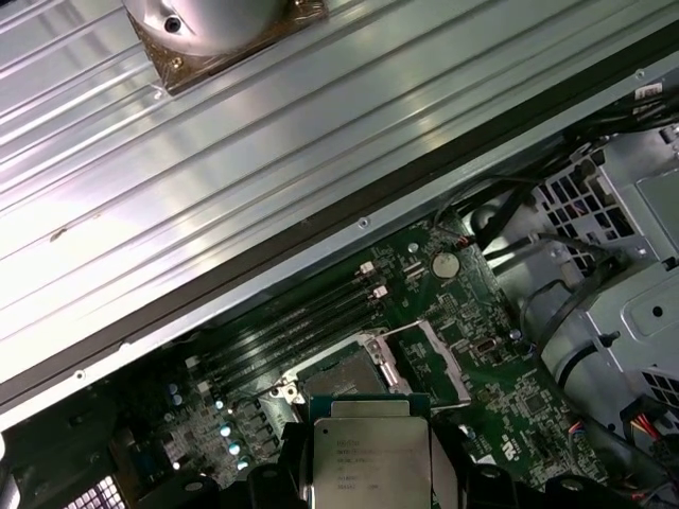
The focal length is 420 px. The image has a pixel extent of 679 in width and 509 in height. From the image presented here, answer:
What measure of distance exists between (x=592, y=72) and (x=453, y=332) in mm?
196

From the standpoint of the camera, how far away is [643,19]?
0.364 metres

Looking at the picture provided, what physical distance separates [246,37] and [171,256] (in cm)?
19.9

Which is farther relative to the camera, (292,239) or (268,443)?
(268,443)

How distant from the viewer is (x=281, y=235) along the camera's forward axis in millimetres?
180

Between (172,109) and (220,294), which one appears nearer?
(220,294)

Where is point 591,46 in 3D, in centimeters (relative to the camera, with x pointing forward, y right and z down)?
(36.2, 22.0, -18.7)

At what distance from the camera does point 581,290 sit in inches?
9.76

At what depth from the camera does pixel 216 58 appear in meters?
0.365

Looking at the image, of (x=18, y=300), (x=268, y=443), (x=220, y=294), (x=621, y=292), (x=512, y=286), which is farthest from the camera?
(x=18, y=300)

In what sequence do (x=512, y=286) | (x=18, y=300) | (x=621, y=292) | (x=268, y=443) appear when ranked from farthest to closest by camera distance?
(x=18, y=300) → (x=512, y=286) → (x=268, y=443) → (x=621, y=292)

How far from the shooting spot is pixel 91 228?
1.201 ft

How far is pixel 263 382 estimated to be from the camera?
32.0 centimetres

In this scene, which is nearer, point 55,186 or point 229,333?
point 229,333

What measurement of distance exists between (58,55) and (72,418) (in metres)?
0.333

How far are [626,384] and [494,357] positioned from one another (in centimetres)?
11.2

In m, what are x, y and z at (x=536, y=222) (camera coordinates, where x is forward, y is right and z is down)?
(0.342, 0.161, -0.031)

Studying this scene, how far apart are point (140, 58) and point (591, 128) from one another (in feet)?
1.227

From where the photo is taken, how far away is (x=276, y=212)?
36.1 centimetres

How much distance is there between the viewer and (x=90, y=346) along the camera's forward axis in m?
0.178

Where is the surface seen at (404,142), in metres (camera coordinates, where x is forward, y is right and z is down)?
(0.361, 0.056, -0.101)

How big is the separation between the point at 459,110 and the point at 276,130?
0.161 m

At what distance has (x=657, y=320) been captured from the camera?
0.235m
